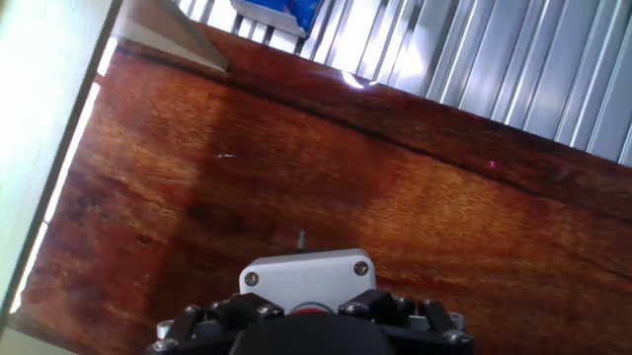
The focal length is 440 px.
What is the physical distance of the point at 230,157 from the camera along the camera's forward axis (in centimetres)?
46.9

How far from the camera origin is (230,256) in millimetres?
464

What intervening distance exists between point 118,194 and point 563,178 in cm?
46.3

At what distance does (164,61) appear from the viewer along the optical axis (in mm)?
474

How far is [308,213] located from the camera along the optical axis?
46.6 cm

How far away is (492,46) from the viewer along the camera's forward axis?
47.6 centimetres

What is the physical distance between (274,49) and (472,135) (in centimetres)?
22.8

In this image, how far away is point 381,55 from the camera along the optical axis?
475 millimetres

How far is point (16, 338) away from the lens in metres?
0.461

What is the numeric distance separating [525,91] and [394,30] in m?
0.153

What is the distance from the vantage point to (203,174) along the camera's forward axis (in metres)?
0.469

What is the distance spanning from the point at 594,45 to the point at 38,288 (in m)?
0.637

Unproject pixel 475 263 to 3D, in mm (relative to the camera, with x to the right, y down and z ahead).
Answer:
(162, 93, 462)

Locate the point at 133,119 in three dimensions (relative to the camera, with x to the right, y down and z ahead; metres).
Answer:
(-0.195, -0.057, 0.472)

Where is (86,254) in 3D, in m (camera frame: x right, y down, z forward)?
(-0.241, 0.085, 0.465)

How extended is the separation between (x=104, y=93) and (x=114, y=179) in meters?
0.093

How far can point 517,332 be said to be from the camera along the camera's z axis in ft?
1.502

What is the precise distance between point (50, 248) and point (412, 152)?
0.390 metres
